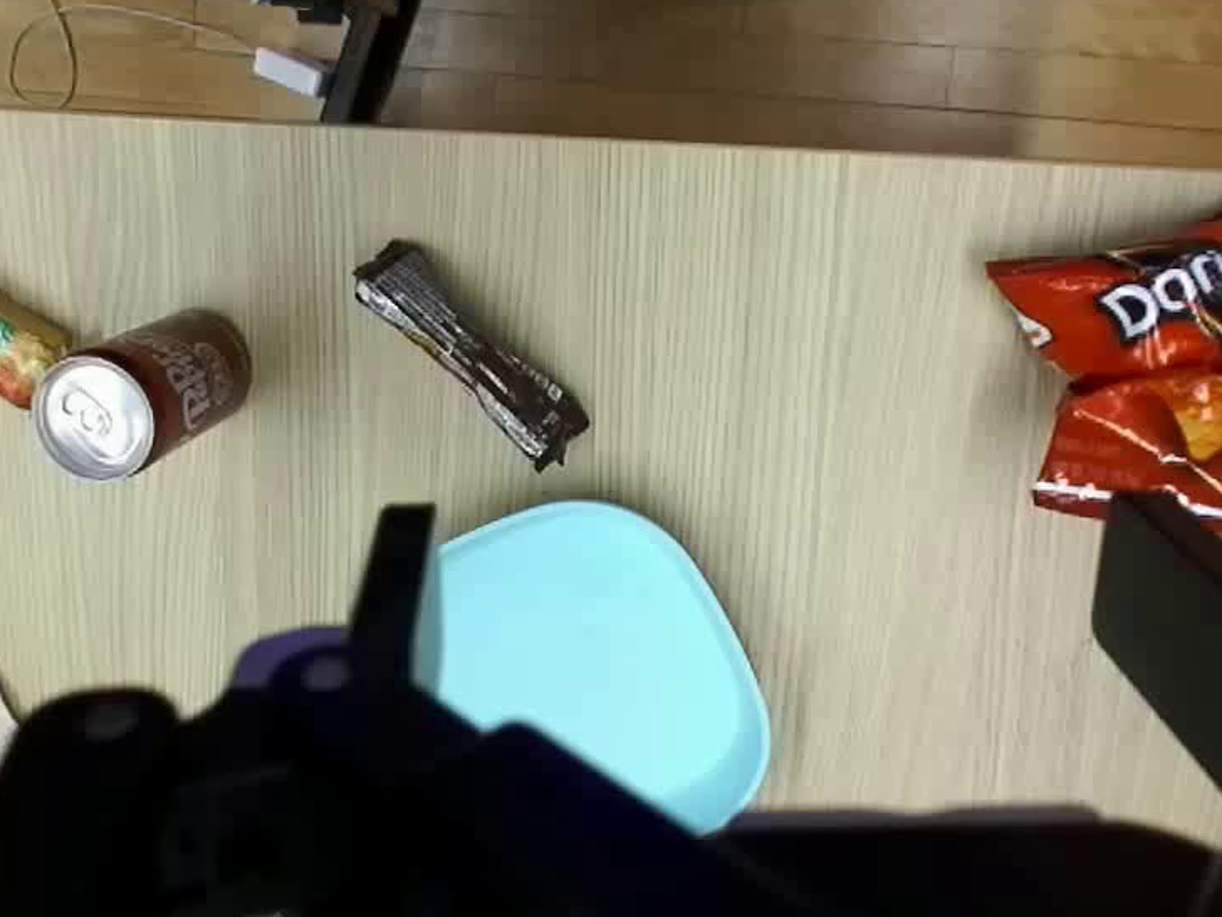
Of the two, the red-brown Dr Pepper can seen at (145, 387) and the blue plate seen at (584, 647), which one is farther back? the blue plate
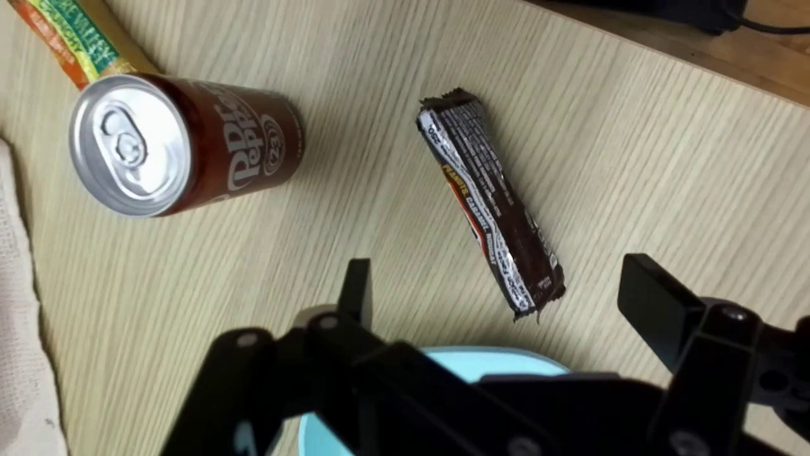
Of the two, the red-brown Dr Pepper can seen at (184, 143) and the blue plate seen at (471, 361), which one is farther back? the blue plate
